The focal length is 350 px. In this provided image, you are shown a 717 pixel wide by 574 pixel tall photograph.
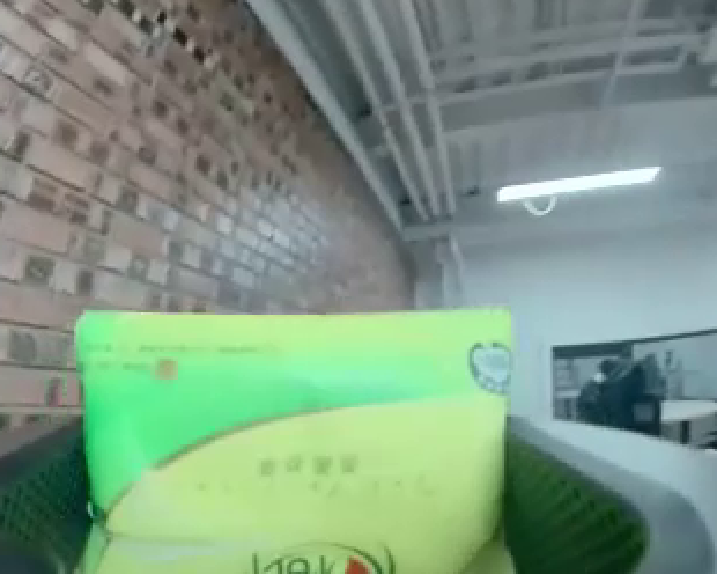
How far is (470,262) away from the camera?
3.798m

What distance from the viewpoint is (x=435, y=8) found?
1.572 m

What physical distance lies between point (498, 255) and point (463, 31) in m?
2.416

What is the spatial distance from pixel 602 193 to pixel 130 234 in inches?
145.86

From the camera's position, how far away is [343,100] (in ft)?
6.990

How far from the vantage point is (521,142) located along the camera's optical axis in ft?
8.567

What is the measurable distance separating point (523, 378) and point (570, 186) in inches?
76.25

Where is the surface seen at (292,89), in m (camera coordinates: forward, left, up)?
(1.289, 0.252, 0.820)

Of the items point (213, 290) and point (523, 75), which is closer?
point (213, 290)

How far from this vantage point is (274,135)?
113.1 cm

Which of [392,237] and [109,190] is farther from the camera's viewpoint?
[392,237]

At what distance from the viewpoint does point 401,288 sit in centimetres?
327.7

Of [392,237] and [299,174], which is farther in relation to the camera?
[392,237]

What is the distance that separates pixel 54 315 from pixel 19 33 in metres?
0.484

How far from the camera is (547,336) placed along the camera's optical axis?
133.28 inches

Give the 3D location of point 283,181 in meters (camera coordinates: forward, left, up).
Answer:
(1.189, 0.263, 0.378)

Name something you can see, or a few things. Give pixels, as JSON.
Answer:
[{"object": "pack", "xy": [292, 454]}]

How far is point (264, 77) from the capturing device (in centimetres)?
108.0
